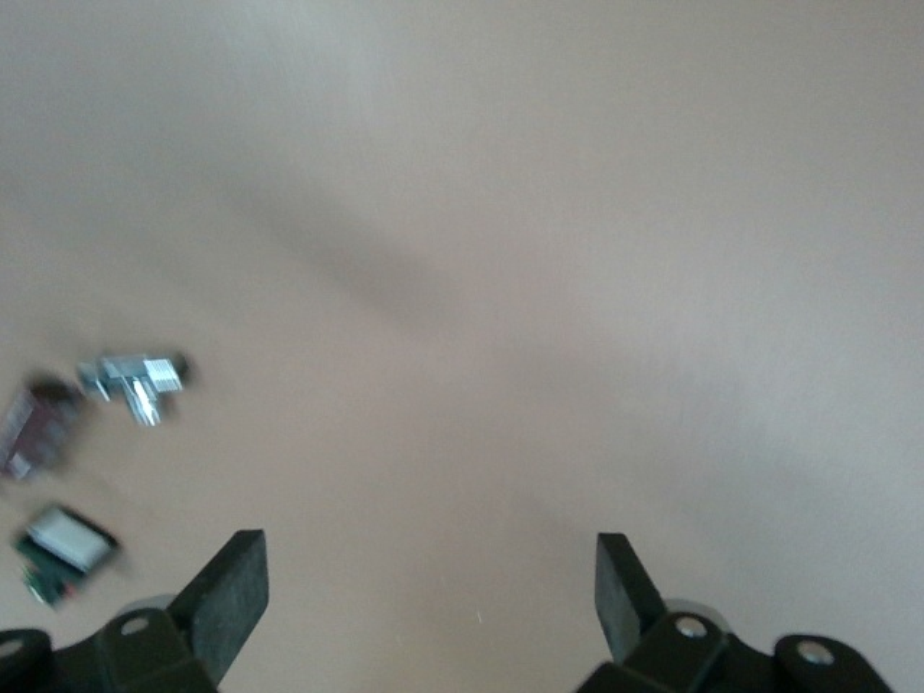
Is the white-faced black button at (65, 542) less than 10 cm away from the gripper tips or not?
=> no
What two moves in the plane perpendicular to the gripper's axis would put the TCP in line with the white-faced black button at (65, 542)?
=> 24.7 cm to the left / 7.6 cm down
